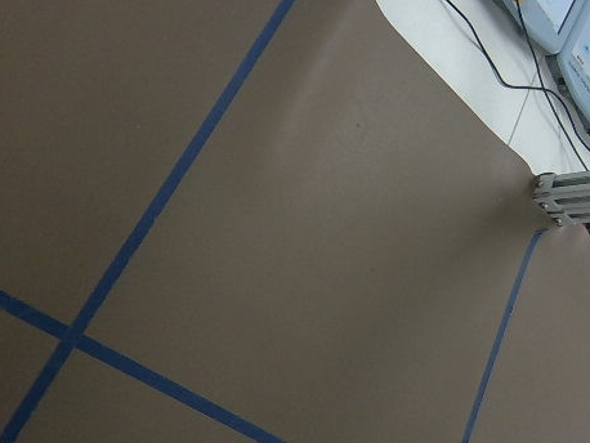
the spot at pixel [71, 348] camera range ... 41.5 centimetres
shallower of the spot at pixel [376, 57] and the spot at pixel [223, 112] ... the spot at pixel [223, 112]
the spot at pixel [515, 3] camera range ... 82.5 centimetres
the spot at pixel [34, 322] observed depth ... 40.3 centimetres
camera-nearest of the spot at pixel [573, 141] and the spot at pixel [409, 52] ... the spot at pixel [409, 52]
